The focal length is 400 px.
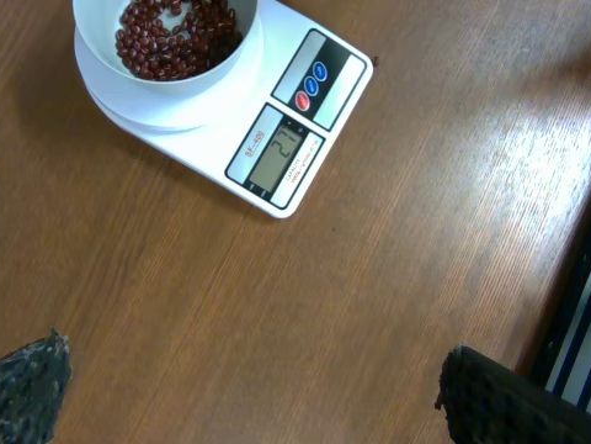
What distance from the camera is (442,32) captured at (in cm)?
36.2

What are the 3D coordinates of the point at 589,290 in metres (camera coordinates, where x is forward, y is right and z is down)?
(0.329, 0.228, 0.053)

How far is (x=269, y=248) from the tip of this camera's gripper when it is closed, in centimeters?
23.0

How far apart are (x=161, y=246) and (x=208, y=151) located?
0.279 ft

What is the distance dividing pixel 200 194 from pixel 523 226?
0.891ft

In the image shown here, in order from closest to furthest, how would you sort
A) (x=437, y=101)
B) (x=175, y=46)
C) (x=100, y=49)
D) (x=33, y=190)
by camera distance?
(x=100, y=49) → (x=175, y=46) → (x=33, y=190) → (x=437, y=101)

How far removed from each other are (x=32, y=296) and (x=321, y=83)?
28.8cm

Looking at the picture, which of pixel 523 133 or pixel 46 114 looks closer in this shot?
pixel 46 114

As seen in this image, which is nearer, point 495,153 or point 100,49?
point 100,49

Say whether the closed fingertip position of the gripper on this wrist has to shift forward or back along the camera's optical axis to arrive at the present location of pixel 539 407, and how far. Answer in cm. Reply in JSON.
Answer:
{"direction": "back", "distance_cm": 2.4}

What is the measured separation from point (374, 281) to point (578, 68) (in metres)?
0.263

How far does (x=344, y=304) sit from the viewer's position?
1.068ft

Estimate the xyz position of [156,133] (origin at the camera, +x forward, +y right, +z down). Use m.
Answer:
(0.299, -0.107, -0.068)

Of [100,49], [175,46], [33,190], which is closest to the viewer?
[100,49]

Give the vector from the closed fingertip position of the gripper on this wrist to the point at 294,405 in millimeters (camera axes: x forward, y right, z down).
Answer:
(218, 8, 109)

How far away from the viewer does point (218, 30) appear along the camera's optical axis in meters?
0.287

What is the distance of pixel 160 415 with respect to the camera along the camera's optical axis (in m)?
0.300

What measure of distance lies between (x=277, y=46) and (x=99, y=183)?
0.183 metres

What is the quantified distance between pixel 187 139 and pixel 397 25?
211 mm

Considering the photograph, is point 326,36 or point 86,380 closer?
point 86,380

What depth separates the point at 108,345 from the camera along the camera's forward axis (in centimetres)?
30.2

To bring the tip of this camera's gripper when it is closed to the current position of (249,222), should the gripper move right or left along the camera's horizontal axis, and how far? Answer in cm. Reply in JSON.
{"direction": "left", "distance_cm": 2.9}

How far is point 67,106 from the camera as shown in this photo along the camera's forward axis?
32.0cm

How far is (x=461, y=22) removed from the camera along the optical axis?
0.365 meters

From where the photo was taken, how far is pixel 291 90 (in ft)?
1.048

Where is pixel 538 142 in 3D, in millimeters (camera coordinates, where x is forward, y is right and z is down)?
(360, 208, -68)

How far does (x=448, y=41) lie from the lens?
0.362 m
